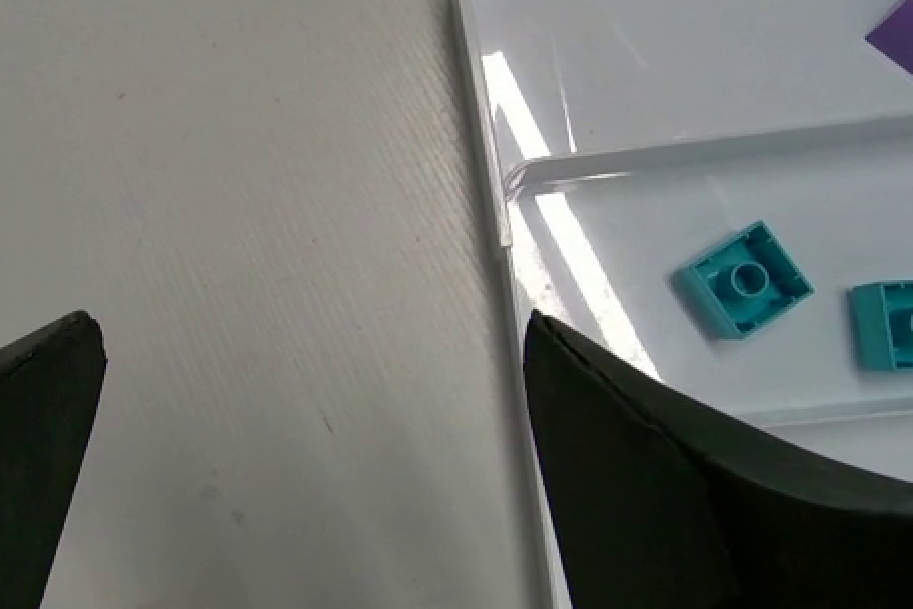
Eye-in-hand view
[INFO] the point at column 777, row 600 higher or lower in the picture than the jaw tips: lower
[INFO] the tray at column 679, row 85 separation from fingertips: 23.8 centimetres
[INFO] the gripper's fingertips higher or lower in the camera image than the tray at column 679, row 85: lower
